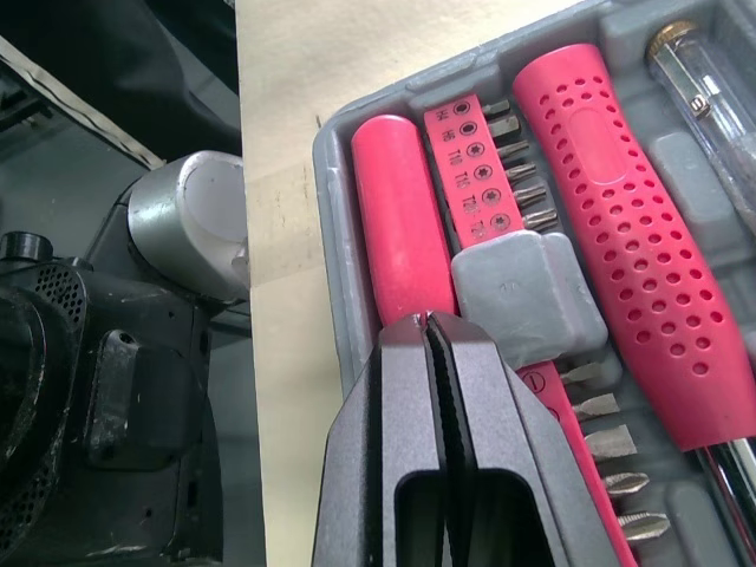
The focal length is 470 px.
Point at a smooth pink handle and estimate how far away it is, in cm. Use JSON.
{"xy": [673, 325], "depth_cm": 9.1}
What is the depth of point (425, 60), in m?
0.164
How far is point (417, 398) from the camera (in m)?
0.066
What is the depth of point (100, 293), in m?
0.203
